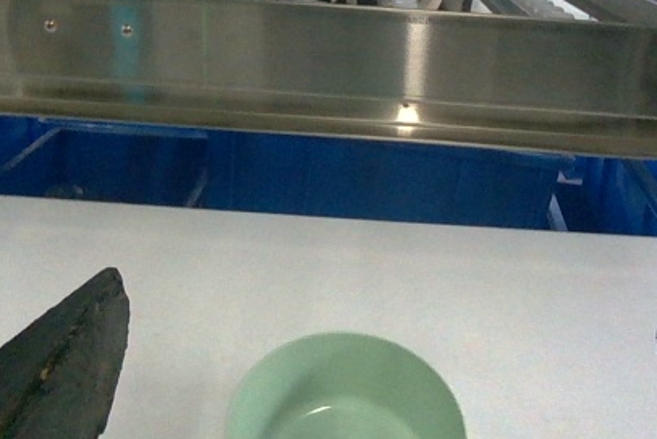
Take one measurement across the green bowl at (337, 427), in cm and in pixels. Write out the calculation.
True span ≈ 12.3 cm
Opposite edges: (225, 427), (463, 427)
Apparent span = 463 − 225 = 238 px
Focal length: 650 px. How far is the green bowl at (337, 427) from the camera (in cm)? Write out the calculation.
Depth = focal length × true span / apparent span = 650 × 12.3 / 238 = 33.6 cm
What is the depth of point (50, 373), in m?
0.08
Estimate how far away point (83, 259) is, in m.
0.48
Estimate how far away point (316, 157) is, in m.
0.81
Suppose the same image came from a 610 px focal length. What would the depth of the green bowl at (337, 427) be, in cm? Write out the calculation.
Depth = focal length × true span / apparent span = 610 × 12.3 / 238 = 31.5 cm
